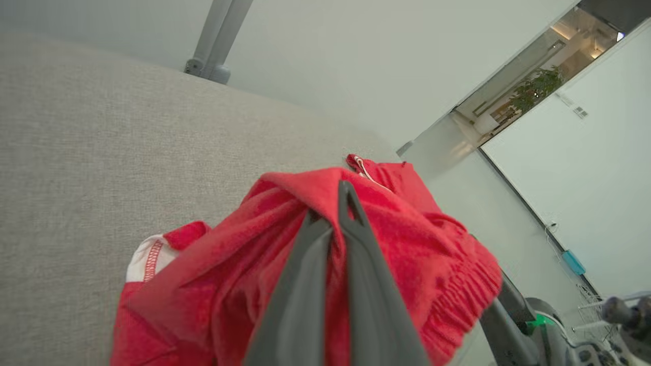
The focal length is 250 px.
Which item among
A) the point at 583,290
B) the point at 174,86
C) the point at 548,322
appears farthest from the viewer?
the point at 583,290

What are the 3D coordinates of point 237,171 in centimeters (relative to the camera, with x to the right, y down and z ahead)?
(-9.8, -0.3, 27.4)

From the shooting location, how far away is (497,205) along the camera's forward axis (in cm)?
280.9

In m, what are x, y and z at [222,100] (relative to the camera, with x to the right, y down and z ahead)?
(-0.146, -0.103, 0.347)

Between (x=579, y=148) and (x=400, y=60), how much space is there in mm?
3295

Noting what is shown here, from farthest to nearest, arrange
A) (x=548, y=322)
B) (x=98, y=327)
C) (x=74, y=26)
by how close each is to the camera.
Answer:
(x=74, y=26), (x=548, y=322), (x=98, y=327)

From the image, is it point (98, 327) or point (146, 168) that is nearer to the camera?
point (98, 327)

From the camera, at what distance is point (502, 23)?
32.91 inches

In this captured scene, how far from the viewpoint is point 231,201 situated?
245 mm

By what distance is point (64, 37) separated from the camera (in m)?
0.447

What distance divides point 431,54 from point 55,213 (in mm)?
988

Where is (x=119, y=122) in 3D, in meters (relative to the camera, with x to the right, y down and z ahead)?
(-0.193, -0.048, 0.225)

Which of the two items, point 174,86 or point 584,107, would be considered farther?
point 584,107

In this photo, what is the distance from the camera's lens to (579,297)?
7.955ft

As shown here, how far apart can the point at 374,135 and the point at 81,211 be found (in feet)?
1.900

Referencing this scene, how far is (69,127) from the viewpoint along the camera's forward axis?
0.194m

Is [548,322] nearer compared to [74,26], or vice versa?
[548,322]

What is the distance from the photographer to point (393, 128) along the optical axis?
1.135 metres

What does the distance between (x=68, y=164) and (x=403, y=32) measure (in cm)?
82.7

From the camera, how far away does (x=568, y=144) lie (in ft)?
9.230

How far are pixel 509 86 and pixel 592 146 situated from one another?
4.942 ft

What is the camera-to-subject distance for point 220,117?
1.037 feet

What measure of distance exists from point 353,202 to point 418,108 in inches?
43.38
